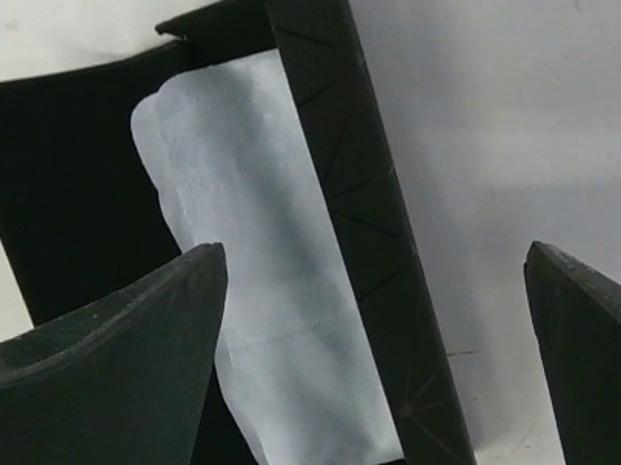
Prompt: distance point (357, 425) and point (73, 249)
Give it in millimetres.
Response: 107

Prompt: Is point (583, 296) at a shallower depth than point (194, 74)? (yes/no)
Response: Yes

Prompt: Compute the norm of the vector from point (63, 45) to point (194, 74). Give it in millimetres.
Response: 46

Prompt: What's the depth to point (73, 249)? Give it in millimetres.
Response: 179

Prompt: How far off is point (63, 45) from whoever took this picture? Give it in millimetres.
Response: 195

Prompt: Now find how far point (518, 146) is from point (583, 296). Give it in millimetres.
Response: 85

